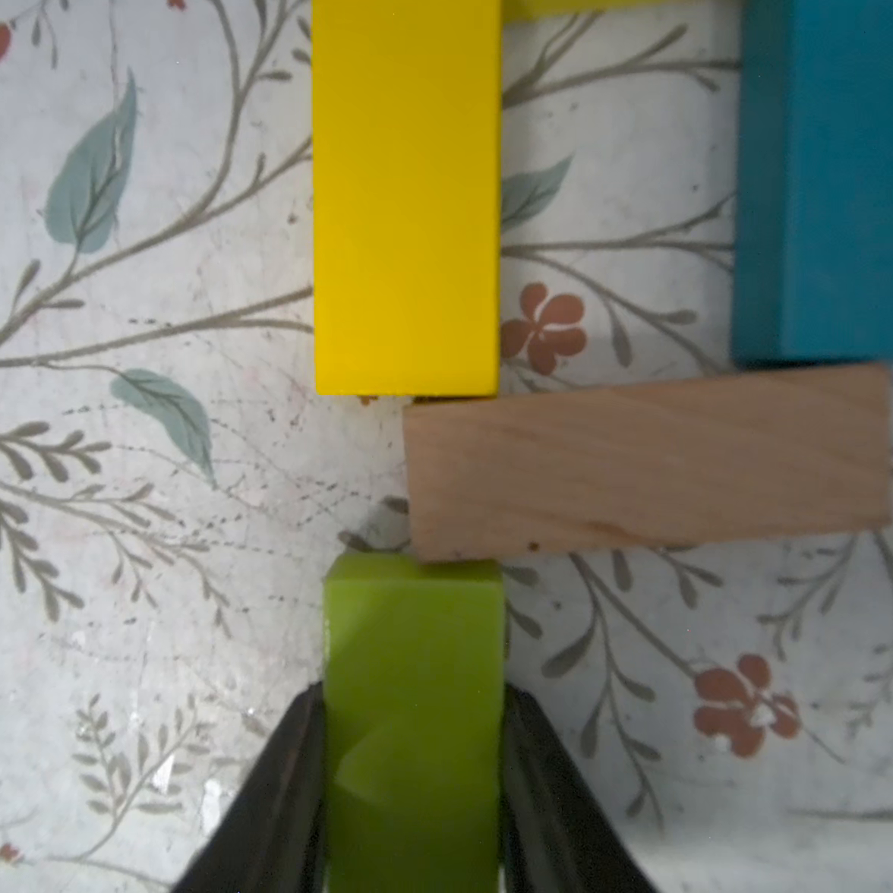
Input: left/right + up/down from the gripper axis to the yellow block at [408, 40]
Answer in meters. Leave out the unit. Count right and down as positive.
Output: (-0.003, -0.103)
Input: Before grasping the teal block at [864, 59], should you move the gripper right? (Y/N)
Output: Y.
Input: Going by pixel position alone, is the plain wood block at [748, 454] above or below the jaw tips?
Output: Above.
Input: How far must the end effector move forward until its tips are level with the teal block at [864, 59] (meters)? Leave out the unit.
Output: 0.029
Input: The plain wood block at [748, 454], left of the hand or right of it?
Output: right
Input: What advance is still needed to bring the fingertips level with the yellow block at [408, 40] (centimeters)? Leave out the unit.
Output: 3.4
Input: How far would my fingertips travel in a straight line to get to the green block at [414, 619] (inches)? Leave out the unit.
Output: 1.1
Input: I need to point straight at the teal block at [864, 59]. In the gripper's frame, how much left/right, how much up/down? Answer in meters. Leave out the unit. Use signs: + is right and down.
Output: (0.066, -0.100)
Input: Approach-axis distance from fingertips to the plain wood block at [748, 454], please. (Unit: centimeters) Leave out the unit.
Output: 0.7
